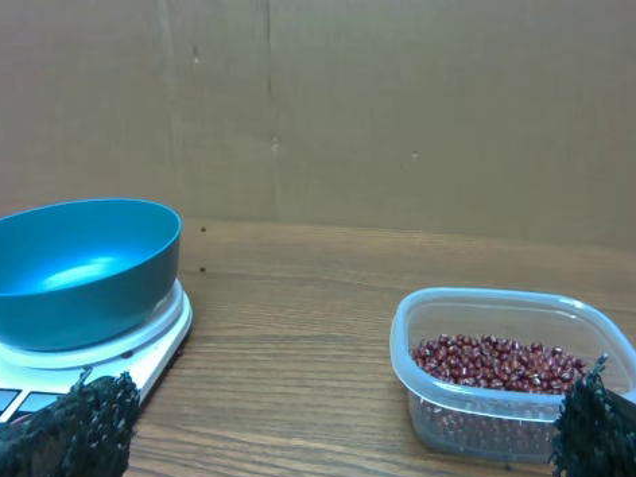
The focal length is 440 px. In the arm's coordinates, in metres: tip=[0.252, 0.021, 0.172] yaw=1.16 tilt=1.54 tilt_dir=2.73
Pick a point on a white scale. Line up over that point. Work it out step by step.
White scale: at (2, 382)
Where the gripper would land: below the image
Gap right in the image ≈ -0.246 m
Gap up in the image ≈ 0.162 m
Image right, in the arm's axes = (cos(yaw), sin(yaw)) = (cos(1.16), sin(1.16)) = (0.399, 0.917)
Image up, in the arm's axes = (-sin(yaw), cos(yaw)) = (-0.917, 0.399)
Move = gap right * image right + gap up * image up = -0.246 * (0.399, 0.917) + 0.162 * (-0.917, 0.399) = (-0.247, -0.161) m
New position = tip + move = (0.252, 0.021) + (-0.247, -0.161) = (0.005, -0.140) m
Distance to move = sqrt((-0.247)^2 + (-0.161)^2) = 0.295 m
Lined up before the move (within 0.02 m)? 0.295 >= 0.02, so no
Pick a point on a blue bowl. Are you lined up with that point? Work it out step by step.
Blue bowl: at (53, 274)
Where the gripper would land: below the image
Gap right in the image ≈ -0.271 m
Gap up in the image ≈ 0.270 m
Image right, in the arm's axes = (cos(yaw), sin(yaw)) = (cos(1.16), sin(1.16)) = (0.399, 0.917)
Image up, in the arm's axes = (-sin(yaw), cos(yaw)) = (-0.917, 0.399)
Move = gap right * image right + gap up * image up = -0.271 * (0.399, 0.917) + 0.270 * (-0.917, 0.399) = (-0.356, -0.141) m
New position = tip + move = (0.252, 0.021) + (-0.356, -0.141) = (-0.104, -0.120) m
Distance to move = sqrt((-0.356)^2 + (-0.141)^2) = 0.383 m
Lined up (within 0.02 m)? 0.383 >= 0.02, so no
